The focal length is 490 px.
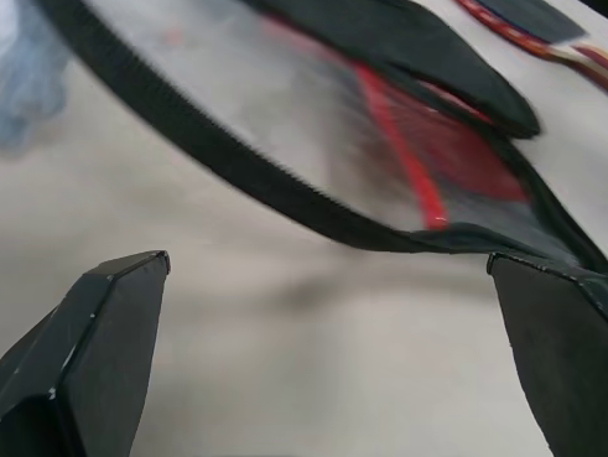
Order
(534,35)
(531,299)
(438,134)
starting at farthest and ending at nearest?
(534,35), (438,134), (531,299)

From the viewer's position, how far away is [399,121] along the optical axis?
24.1 cm

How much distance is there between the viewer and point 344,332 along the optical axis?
0.522 ft

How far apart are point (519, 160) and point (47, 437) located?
0.935 feet

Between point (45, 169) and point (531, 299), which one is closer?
point (531, 299)

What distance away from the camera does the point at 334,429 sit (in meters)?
0.136

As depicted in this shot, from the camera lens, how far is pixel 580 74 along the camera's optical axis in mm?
447

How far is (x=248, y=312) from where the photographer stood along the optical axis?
14.7cm

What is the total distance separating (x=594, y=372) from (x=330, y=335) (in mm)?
93

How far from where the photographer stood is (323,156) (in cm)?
20.3

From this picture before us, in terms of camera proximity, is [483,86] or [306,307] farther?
[483,86]

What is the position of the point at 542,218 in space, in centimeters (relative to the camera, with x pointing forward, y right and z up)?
(25.1, 12.1, 0.5)

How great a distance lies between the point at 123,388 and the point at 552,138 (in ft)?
1.109

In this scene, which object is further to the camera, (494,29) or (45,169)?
(494,29)

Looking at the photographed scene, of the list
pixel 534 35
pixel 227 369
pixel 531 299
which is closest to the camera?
pixel 531 299

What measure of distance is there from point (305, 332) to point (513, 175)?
0.577 feet

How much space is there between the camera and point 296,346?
0.487 ft

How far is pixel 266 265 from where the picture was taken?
0.160 metres

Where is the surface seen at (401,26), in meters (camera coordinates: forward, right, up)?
(0.335, 0.067, 0.139)

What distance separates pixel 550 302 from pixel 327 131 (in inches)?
5.74

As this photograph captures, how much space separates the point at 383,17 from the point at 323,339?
0.259 metres

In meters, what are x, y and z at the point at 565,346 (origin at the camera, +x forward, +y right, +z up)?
(0.078, 0.042, -0.019)

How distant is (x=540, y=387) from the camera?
86 mm
